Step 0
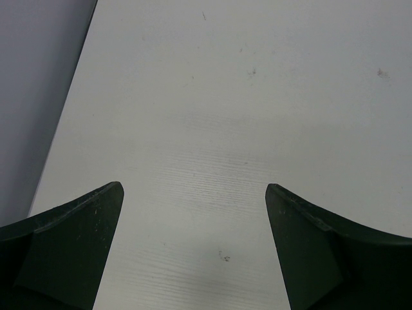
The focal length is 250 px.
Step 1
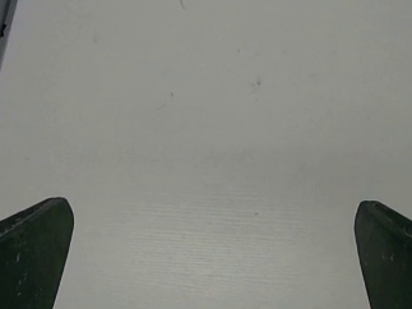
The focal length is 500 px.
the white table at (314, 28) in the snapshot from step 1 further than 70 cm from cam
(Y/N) N.
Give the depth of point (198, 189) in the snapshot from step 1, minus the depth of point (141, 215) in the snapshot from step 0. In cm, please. 16.2 cm.
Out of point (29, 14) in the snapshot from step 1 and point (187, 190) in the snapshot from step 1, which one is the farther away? Point (29, 14) in the snapshot from step 1.
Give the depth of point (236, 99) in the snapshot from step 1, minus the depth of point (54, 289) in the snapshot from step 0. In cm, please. 45.4 cm.
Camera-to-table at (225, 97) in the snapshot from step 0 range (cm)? 38.0 cm.
